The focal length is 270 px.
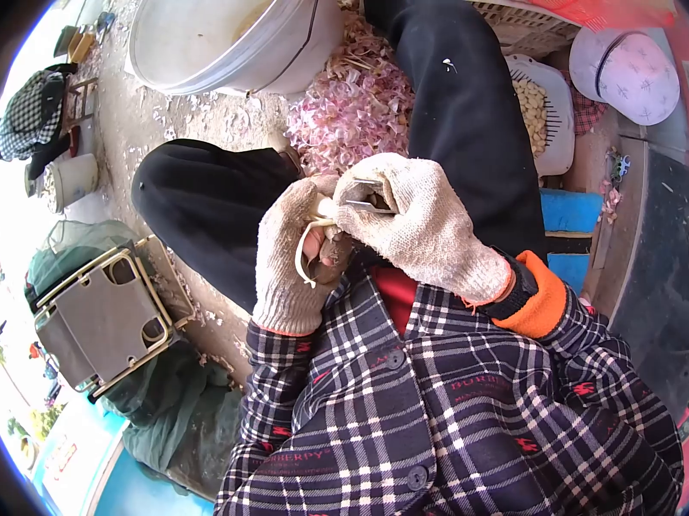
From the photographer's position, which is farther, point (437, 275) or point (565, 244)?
point (565, 244)

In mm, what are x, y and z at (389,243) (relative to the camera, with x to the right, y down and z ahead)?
(27, -9, 160)

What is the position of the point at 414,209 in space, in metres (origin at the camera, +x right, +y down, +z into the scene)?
(0.043, -0.030, 0.157)

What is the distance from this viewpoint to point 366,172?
162 millimetres

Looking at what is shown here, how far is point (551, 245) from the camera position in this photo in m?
0.41

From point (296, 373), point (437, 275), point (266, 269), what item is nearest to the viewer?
point (437, 275)

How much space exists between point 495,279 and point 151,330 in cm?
135.8

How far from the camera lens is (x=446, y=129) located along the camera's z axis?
0.23 metres

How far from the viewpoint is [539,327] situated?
0.552ft

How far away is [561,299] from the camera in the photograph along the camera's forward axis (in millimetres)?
163

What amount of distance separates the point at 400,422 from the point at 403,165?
0.16 meters

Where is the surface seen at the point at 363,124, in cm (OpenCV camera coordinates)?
(3.3, -26.1, 47.0)

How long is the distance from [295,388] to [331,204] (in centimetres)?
18.2

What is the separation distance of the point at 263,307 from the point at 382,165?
0.15 meters

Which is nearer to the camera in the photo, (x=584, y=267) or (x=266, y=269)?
(x=266, y=269)

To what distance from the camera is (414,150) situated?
0.929 ft

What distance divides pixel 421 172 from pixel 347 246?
3.58 inches

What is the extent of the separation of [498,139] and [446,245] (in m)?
0.14

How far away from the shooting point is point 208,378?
1.34 m

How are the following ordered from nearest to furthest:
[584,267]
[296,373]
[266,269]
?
1. [266,269]
2. [296,373]
3. [584,267]

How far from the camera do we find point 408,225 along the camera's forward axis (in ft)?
0.51

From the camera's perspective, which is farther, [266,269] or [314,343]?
[314,343]

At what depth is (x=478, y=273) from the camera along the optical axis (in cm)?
17.0
